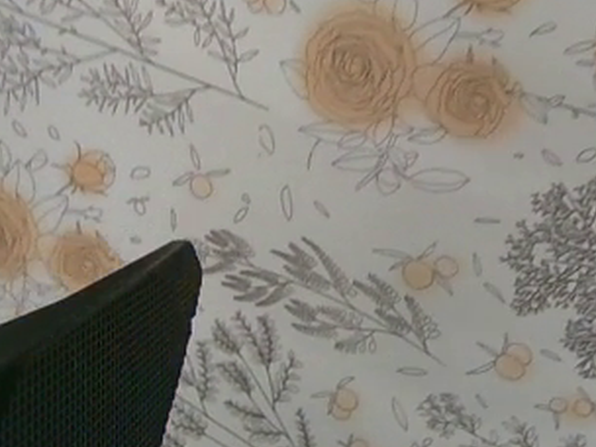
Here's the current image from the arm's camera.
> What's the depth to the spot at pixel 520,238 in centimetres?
Roughly 26.5 cm.
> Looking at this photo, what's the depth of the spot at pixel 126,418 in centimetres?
Roughly 12.2 cm.
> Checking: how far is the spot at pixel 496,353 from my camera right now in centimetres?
Roughly 27.9 cm.
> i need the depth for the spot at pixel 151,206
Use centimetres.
Roughly 31.3 cm.
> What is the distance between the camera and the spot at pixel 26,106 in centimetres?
Roughly 32.0 cm.
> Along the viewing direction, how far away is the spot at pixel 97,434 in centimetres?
Roughly 11.2 cm.
